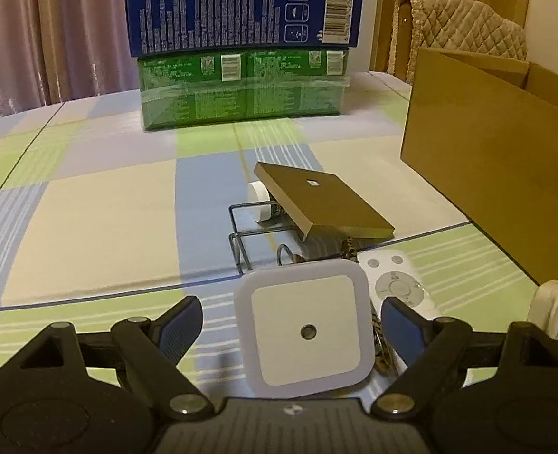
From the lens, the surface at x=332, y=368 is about 16.1 centimetres away.
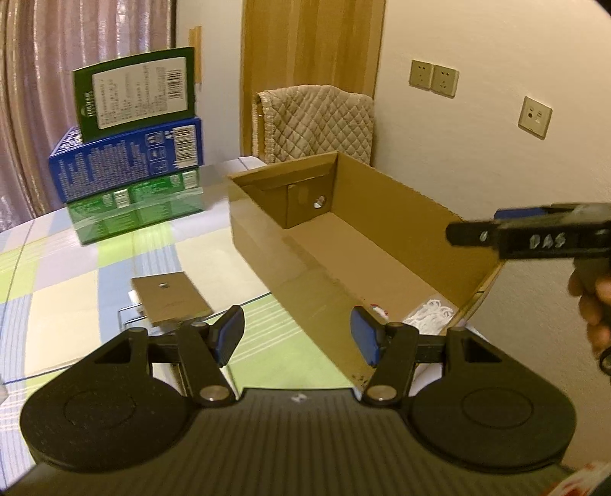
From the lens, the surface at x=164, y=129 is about 40.6 centimetres away.
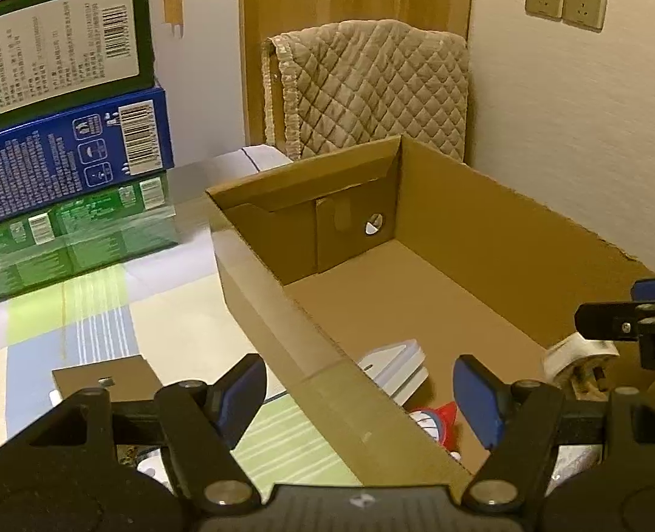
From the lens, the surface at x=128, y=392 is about 33.1 centimetres away.
